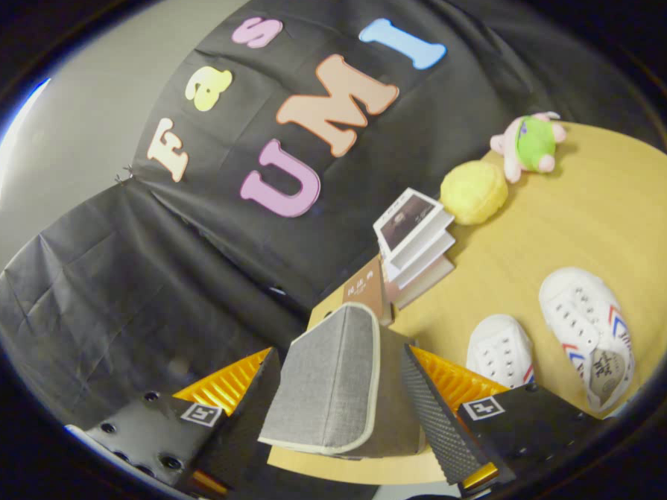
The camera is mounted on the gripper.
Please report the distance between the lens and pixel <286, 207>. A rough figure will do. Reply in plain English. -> From where the picture was taken, pixel <286, 207> is about 104 cm away.
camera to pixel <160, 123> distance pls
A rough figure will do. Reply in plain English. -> Looking through the camera, pixel <160, 123> is about 80 cm away.
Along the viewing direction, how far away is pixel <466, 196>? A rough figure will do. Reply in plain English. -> Pixel <466, 196> lies at roughly 46 cm from the camera.
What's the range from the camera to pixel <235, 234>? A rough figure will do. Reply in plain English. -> Along the camera's viewing axis, pixel <235, 234> is 111 cm out.
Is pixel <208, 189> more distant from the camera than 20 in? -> Yes
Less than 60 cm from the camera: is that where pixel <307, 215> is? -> No
